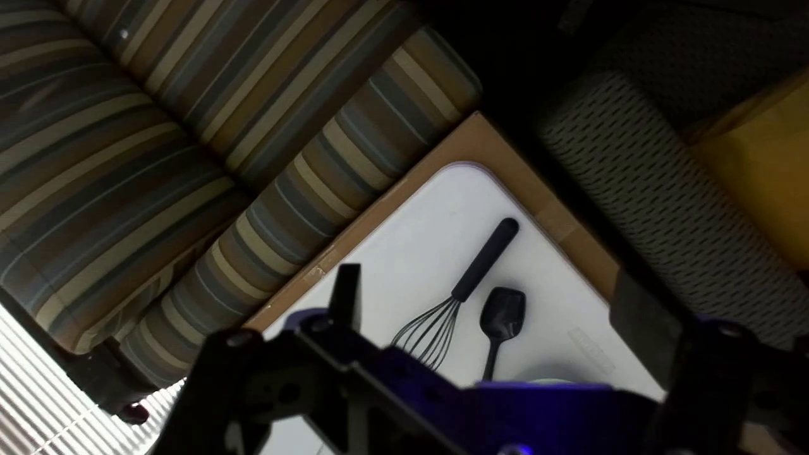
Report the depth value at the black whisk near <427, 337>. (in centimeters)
Depth: 64.2 cm.
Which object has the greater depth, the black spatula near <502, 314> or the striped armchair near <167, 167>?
The striped armchair is the farther one.
